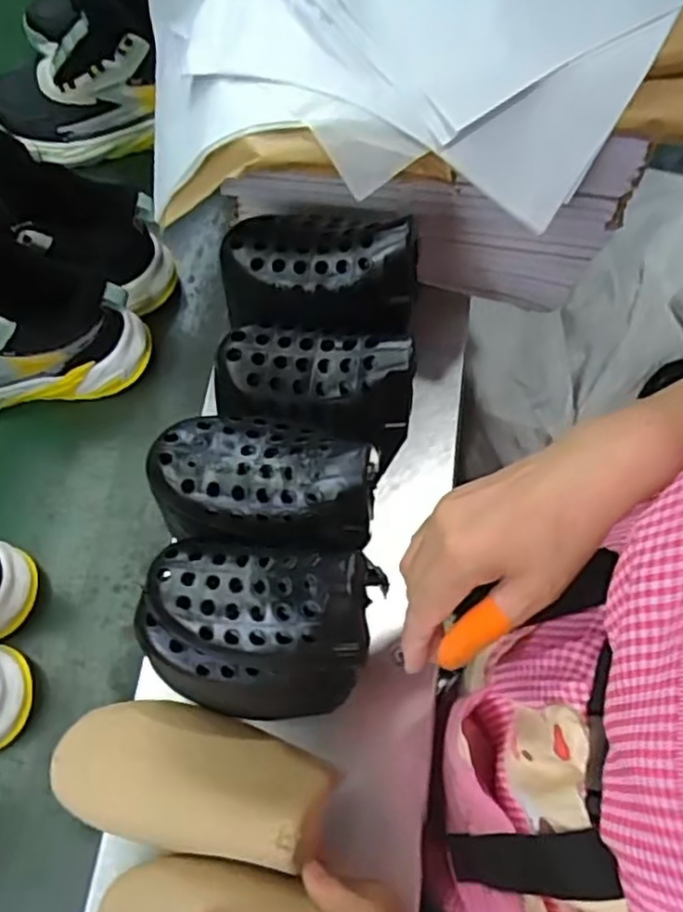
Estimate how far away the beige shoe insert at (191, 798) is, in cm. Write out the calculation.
Opposite edges: (52, 753), (321, 839)
Physical span ≈ 19.9 cm
Span in the image = √((321 − 52)² + (839 − 753)²) = 282 px
Focal length ≈ 690 px
Depth = focal length × physical span ÷ span in the image = 690 × 19.9 ÷ 282 = 48.7 cm
